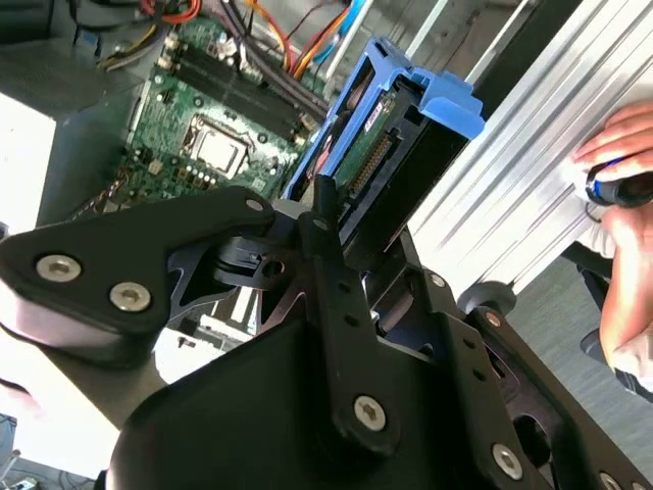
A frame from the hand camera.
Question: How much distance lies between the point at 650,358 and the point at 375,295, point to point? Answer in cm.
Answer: 59.1 cm.

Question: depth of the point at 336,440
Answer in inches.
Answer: 2.4 in.

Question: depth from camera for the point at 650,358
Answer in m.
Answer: 0.532 m.

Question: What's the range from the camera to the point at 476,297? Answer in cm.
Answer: 54.4 cm.

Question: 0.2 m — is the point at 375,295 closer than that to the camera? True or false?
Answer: True.

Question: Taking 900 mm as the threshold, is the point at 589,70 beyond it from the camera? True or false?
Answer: False.

